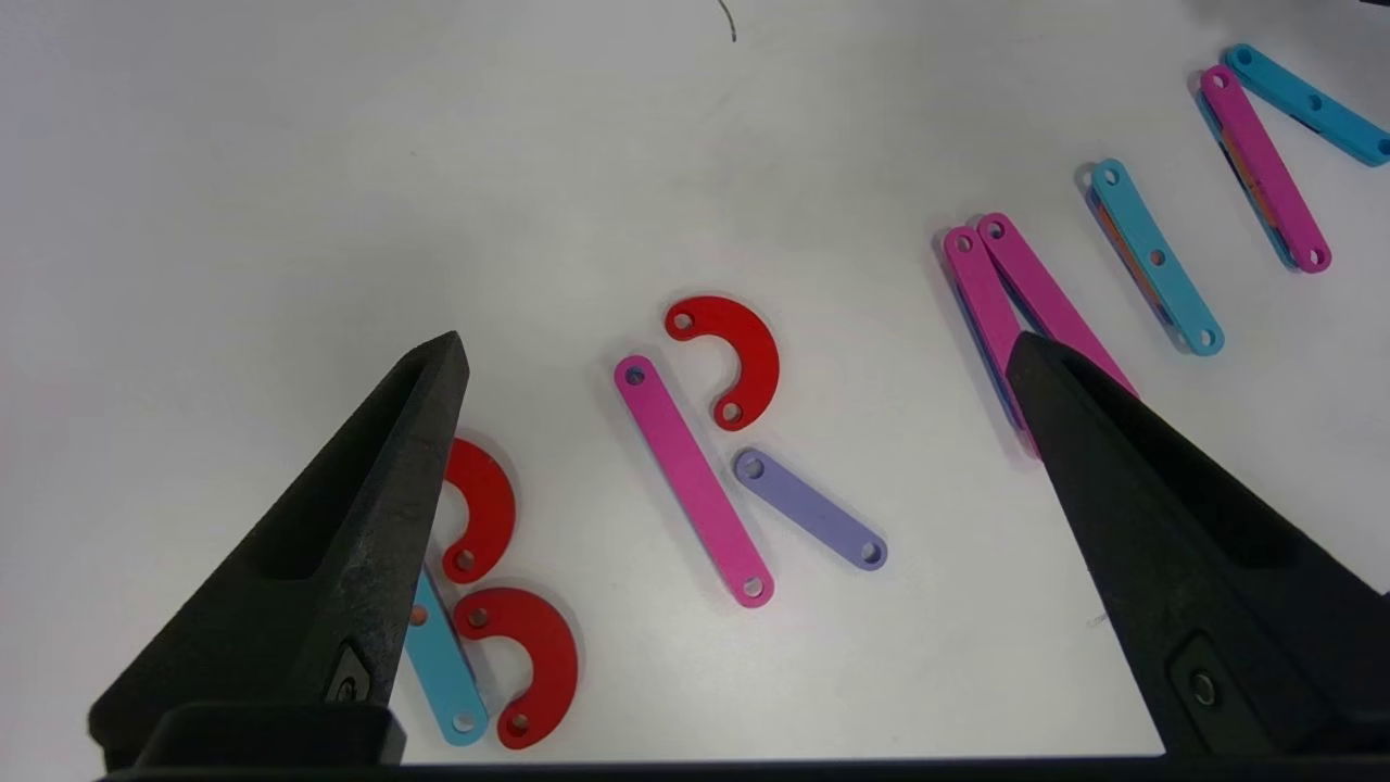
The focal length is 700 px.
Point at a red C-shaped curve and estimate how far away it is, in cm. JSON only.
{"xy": [702, 316], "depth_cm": 34.9}
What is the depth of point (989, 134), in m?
0.384
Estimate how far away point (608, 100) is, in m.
0.361
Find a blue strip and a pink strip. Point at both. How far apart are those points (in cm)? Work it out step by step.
Blue strip: at (1155, 259), depth ≈ 38.1 cm
Pink strip: at (639, 383), depth ≈ 33.4 cm
Gap across the image ≈ 28.8 cm
Depth gap = 38.1 − 33.4 = 4.7 cm
Distance = √(gap across the image² + depth gap²) = √(28.8² + 4.7²) = 29.2 cm
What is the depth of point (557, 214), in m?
0.350
